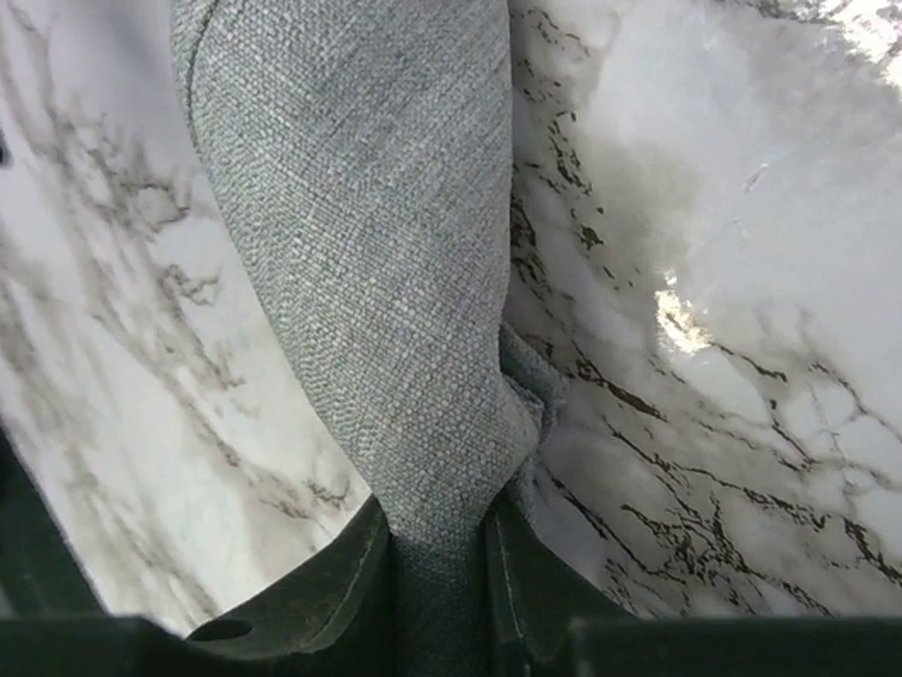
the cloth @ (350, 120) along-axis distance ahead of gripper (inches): 0.8
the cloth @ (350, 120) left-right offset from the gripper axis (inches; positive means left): +0.5
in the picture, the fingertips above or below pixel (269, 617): above
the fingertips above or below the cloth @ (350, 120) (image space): below
